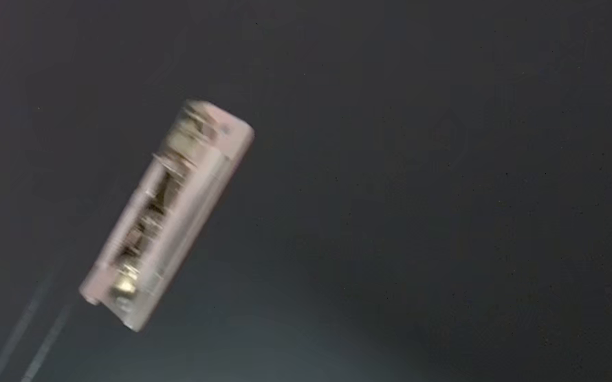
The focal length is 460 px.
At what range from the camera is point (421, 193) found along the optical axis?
0.634ft

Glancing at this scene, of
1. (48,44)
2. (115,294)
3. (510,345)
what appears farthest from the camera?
(48,44)

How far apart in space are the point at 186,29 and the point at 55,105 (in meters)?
0.08

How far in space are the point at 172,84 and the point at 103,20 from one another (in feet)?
0.20

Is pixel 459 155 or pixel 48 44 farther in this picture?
pixel 48 44

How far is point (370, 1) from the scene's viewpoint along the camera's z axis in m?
0.21

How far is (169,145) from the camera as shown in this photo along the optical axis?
0.698ft

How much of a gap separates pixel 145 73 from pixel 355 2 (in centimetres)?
10.3

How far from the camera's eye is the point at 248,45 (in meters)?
0.22

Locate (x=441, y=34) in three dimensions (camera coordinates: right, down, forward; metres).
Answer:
(0.050, -0.059, 0.206)

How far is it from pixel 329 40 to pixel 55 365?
189mm

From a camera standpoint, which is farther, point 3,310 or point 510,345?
point 3,310

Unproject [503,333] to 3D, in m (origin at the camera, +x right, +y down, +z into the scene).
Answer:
(0.063, 0.045, 0.180)

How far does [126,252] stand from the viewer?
20.5cm

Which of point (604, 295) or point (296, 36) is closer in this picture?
point (604, 295)

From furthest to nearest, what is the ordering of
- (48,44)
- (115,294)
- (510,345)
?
(48,44), (115,294), (510,345)

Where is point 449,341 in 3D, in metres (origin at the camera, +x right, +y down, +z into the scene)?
(0.046, 0.049, 0.182)

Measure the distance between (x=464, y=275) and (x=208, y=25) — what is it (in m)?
0.15

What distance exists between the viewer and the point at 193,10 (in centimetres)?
22.7

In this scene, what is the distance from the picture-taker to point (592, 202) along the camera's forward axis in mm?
186

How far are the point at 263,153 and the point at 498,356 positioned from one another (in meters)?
0.11

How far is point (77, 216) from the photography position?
212mm

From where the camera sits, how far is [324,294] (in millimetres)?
190
